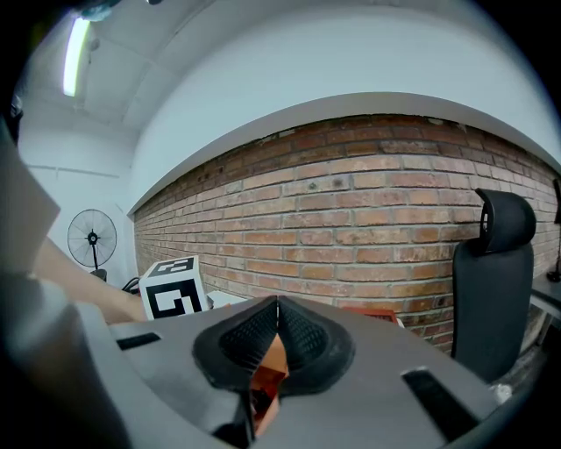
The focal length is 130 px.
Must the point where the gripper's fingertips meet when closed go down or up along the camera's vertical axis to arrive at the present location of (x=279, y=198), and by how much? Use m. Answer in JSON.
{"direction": "up", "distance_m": 0.155}

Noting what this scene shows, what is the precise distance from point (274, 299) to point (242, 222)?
1.563 ft

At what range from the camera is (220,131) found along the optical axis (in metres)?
0.418

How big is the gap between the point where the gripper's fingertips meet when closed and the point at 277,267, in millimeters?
383

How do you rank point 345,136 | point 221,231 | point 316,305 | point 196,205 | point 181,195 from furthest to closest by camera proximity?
point 181,195
point 196,205
point 221,231
point 345,136
point 316,305

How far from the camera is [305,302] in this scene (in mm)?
94

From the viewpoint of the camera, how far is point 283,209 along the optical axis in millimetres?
468

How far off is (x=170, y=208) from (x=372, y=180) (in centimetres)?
123.1

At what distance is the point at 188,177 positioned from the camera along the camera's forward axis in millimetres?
736

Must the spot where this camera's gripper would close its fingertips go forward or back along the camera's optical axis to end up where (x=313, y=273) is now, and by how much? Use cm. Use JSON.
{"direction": "forward", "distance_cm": 31.7}

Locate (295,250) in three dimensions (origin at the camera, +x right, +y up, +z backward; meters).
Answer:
(0.050, -0.082, -0.449)

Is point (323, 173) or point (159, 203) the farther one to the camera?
point (159, 203)

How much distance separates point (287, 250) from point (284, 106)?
46.5 centimetres

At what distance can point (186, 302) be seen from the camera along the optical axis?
0.104 metres

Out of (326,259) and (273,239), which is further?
(273,239)

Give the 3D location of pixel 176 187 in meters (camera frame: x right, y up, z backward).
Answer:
(-0.765, 0.288, -0.804)

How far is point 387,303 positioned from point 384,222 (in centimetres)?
26.1

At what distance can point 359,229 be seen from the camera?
1.205ft

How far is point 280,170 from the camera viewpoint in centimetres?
47.3

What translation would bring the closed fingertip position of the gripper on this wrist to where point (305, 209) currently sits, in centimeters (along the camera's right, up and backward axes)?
(8.8, 11.1, -33.0)

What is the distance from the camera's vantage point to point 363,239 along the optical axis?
14.28 inches

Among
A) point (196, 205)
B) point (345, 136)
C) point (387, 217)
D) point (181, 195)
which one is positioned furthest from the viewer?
point (181, 195)

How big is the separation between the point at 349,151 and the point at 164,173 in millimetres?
999

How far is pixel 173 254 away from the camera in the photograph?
2.685 feet

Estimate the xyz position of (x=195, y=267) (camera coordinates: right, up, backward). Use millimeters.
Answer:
(-92, -44, -126)

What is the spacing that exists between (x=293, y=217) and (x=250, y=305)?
1.257ft

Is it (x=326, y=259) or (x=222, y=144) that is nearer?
(x=326, y=259)
